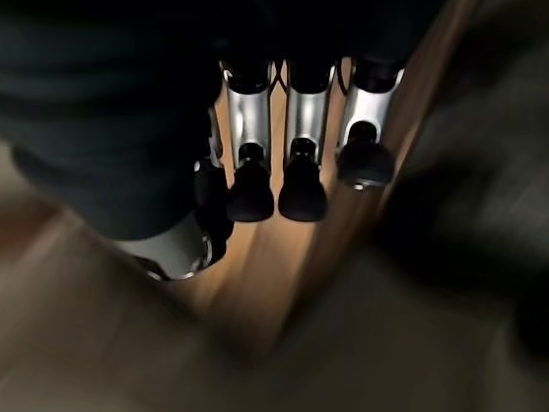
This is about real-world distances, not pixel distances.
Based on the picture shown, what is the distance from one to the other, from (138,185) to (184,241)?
3.0cm

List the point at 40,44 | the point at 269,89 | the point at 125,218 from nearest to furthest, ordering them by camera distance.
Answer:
the point at 40,44
the point at 125,218
the point at 269,89

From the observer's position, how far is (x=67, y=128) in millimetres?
54

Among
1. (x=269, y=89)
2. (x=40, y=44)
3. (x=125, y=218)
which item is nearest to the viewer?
(x=40, y=44)

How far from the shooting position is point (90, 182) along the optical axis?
0.07 meters

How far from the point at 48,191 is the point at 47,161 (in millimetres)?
12

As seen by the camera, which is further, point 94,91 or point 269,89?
point 269,89

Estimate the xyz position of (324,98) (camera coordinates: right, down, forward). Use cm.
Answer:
(1.9, -4.1, 12.0)

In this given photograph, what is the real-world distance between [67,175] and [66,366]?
165 mm

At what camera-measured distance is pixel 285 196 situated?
0.12 m

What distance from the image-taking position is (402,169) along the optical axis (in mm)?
654

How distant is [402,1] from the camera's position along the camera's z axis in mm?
69

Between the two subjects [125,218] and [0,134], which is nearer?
[0,134]

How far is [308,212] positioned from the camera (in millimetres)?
113

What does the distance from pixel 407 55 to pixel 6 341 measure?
245 millimetres

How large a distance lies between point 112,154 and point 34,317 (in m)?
0.20

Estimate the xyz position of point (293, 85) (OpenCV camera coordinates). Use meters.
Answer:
(0.007, -0.046, 0.119)

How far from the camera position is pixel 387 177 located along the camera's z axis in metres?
0.12

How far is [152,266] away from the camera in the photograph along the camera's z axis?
3.90 inches

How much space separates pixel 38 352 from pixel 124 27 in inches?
8.15

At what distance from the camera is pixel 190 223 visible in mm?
96

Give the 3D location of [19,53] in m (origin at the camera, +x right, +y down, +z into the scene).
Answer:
(-0.036, -0.022, 0.043)

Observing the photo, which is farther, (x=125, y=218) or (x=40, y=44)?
(x=125, y=218)
